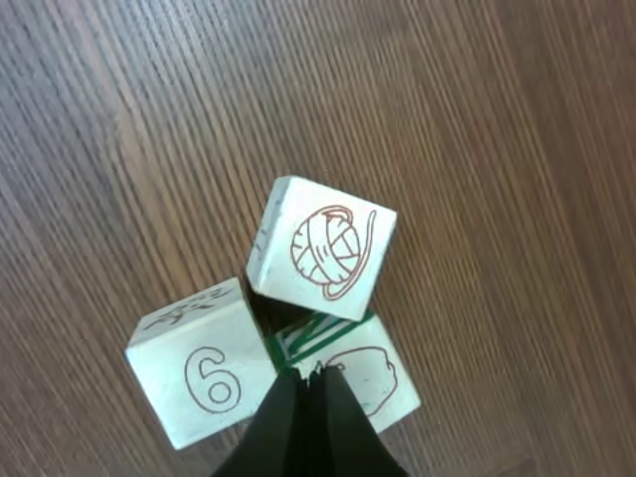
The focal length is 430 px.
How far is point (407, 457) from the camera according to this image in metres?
0.151

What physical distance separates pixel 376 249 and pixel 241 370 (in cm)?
4.5

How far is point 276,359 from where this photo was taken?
0.117 meters

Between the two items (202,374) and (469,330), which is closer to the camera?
(202,374)

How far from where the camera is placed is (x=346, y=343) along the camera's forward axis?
0.360 ft

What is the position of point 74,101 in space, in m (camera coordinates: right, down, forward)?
(-0.067, -0.038, 0.117)

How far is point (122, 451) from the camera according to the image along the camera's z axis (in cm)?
12.9

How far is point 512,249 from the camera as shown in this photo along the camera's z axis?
152 mm

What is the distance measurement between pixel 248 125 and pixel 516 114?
0.090 metres

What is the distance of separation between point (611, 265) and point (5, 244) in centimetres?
20.2

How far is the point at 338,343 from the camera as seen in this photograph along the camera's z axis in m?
0.109

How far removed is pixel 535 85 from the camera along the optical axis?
0.482 ft

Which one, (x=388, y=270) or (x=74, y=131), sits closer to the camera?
(x=74, y=131)

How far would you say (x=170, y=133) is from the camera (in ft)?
0.403

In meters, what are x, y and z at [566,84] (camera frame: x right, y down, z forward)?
(0.087, -0.054, 0.150)

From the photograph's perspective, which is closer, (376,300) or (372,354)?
(372,354)

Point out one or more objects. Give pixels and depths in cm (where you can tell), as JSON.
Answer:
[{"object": "green-striped cube", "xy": [355, 375]}, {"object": "yarn-ball cube", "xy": [319, 256], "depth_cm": 10.6}]

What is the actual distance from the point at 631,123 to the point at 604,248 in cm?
4.6
